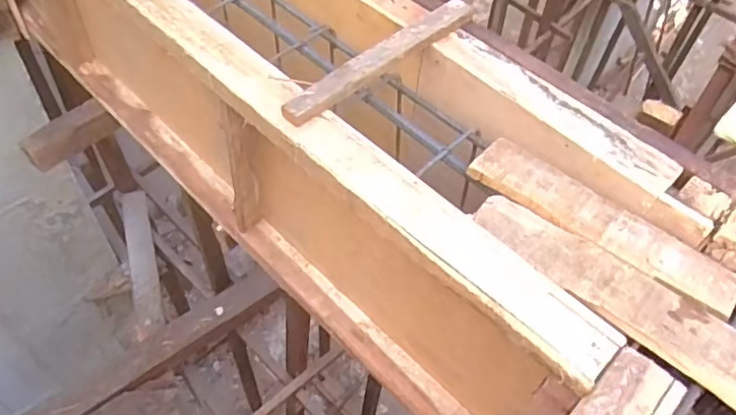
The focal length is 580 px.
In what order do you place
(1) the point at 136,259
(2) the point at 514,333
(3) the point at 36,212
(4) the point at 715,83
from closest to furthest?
(2) the point at 514,333 → (4) the point at 715,83 → (3) the point at 36,212 → (1) the point at 136,259

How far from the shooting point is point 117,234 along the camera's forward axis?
2459 mm

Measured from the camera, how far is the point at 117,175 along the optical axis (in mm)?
2290

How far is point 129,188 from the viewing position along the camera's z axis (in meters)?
2.318

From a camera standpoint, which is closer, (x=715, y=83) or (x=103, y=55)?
(x=103, y=55)

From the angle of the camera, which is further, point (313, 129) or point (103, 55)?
point (103, 55)

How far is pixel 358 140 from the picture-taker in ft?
2.342

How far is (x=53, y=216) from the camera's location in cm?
186.8

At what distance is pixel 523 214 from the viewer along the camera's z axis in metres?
0.686

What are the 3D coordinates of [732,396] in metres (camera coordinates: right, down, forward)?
(0.349, 0.180, 0.547)

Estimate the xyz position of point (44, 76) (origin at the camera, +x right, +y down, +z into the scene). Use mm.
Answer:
(-1251, -506, 2302)

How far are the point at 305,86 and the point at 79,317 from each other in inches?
71.75

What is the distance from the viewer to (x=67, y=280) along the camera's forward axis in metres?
2.066

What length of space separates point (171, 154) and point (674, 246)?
891mm

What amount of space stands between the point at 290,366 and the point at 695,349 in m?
1.507

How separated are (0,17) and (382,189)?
45.34 inches

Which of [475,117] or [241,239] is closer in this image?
[475,117]

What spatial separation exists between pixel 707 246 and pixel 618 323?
0.570 feet

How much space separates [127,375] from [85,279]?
0.479 metres

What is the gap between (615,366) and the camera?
0.548 meters

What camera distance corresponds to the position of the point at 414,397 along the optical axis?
0.887 metres

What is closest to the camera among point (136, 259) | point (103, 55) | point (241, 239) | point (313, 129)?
point (313, 129)

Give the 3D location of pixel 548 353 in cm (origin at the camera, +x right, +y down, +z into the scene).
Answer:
(17.6, 14.2, 56.3)
